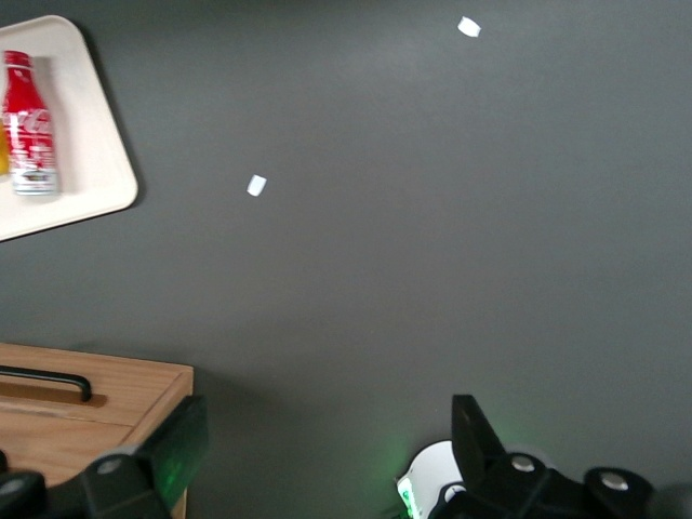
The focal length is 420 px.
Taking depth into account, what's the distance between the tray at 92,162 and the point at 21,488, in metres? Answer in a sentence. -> A string stretched from the tray at 92,162 to the point at 21,488 would measure 0.63m.
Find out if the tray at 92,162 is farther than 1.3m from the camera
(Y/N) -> N
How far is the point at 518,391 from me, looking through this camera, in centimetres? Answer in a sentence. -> The point at 518,391 is at a depth of 70cm.
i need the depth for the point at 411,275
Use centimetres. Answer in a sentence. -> The point at 411,275 appears at a camera distance of 65cm.
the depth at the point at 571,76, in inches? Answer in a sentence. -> The distance from the camera to the point at 571,76 is 23in.
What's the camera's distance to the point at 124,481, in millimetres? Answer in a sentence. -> From the lens, the point at 124,481 is about 90mm away.
